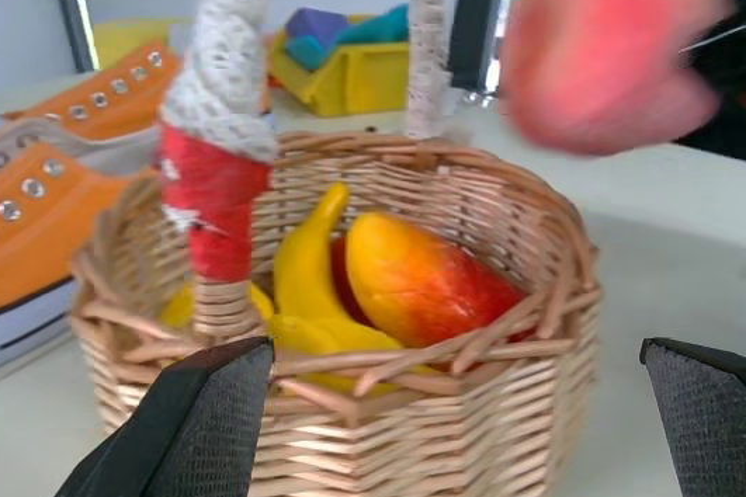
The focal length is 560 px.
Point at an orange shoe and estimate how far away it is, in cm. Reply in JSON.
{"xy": [25, 221], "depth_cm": 27.9}
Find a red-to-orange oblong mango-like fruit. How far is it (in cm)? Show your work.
Pixel: (423, 291)
Edge pixels: (390, 336), (449, 243)
Size in the image = √((449 − 390)² + (336 − 243)²) = 110 px
Actual size ≈ 5.0 cm
Depth = focal length × actual size ÷ size in the image = 560 × 5.0 ÷ 110 = 25.5 cm
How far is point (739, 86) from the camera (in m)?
0.15
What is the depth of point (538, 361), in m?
0.16
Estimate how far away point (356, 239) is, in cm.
25.7
